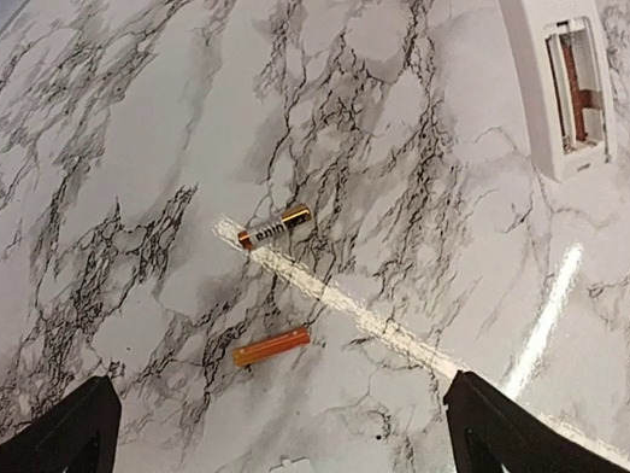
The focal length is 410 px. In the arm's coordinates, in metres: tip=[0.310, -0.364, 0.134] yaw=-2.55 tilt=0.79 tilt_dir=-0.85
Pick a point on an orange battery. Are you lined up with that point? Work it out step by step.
Orange battery: at (280, 343)
Where the gripper would land if it went straight down: (314, 367)
Gap right in the picture: about -0.018 m
Gap up in the picture: about 0.014 m
Picture right, in the arm's axes = (cos(yaw), sin(yaw)) = (cos(-2.55), sin(-2.55)) = (-0.830, -0.558)
Picture up, in the arm's axes = (-sin(yaw), cos(yaw)) = (0.558, -0.830)
Move = gap right * picture right + gap up * picture up = -0.018 * (-0.830, -0.558) + 0.014 * (0.558, -0.830) = (0.023, -0.002) m
Target = tip + move = (0.310, -0.364) + (0.023, -0.002) = (0.333, -0.366) m
Distance to move = sqrt(0.023^2 + (-0.002)^2) = 0.023 m
Lined up (within 0.02 m)? 0.023 >= 0.02, so no
